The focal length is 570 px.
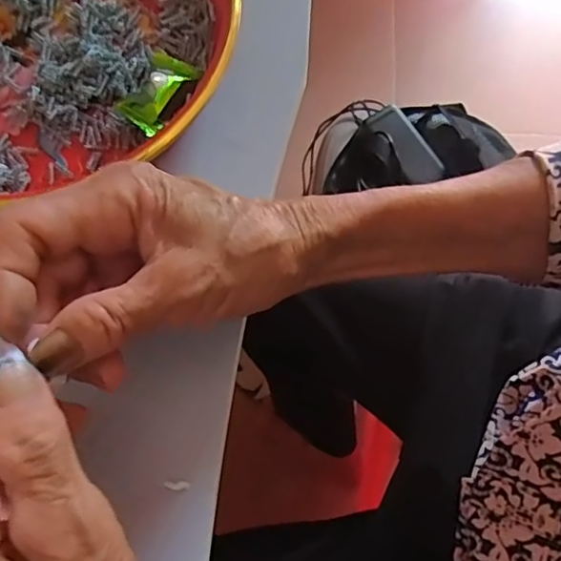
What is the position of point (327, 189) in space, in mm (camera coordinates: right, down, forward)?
(62, -119, 741)

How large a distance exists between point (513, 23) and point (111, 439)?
54.09 inches

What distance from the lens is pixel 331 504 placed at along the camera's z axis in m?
0.860

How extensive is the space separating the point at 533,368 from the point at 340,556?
23.2 centimetres

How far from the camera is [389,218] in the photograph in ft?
0.807

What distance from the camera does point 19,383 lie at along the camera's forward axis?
177 millimetres

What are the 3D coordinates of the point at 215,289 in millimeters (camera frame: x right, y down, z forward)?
(-24, 3, 207)

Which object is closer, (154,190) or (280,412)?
(154,190)

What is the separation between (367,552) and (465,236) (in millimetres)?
331

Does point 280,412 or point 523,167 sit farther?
point 280,412

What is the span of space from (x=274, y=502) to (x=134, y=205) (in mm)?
840

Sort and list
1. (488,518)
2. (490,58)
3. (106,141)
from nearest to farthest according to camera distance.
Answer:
(106,141)
(488,518)
(490,58)

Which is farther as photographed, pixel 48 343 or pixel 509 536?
pixel 509 536

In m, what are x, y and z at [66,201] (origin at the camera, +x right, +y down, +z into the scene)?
(-0.076, -0.028, 0.202)

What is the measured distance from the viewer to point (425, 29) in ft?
4.423

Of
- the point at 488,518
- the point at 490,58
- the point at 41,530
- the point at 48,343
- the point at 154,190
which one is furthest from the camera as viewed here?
the point at 490,58

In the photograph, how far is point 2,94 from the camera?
0.302m

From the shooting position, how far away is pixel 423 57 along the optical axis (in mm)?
1371

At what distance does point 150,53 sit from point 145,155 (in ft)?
0.227

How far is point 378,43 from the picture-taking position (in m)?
1.352

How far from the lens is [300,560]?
47.7 cm

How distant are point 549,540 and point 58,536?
260 millimetres

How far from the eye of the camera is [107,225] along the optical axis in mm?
210
